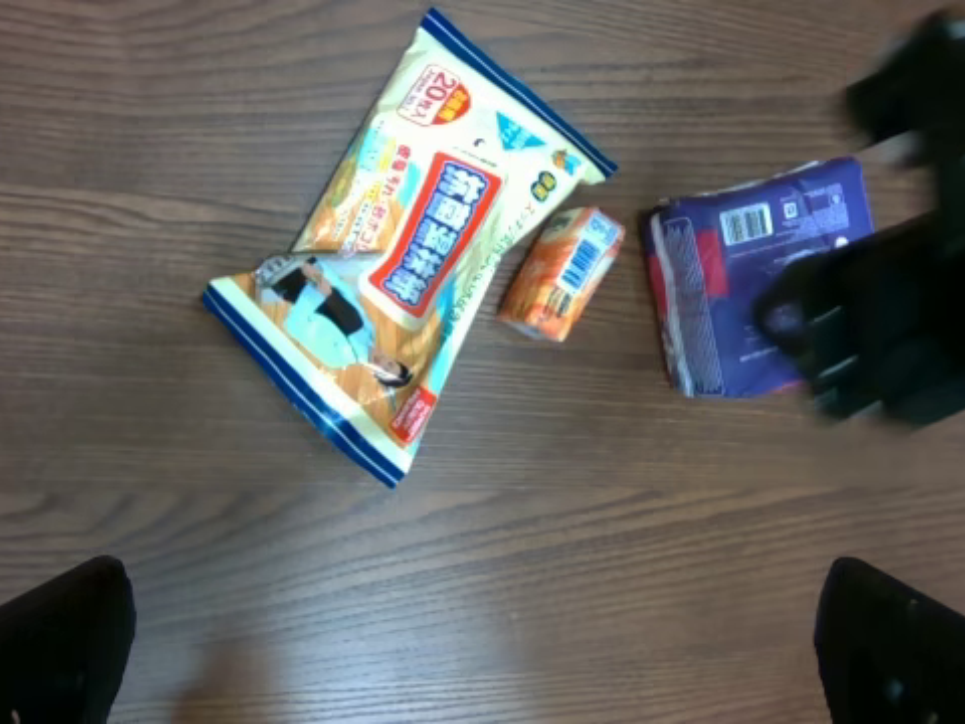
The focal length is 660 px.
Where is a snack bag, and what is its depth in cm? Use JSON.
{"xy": [350, 312], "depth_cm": 33.5}
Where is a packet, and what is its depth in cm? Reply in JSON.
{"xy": [726, 238], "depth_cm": 36.4}
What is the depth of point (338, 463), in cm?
38.3
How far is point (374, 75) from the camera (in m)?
0.37
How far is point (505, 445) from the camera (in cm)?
40.6
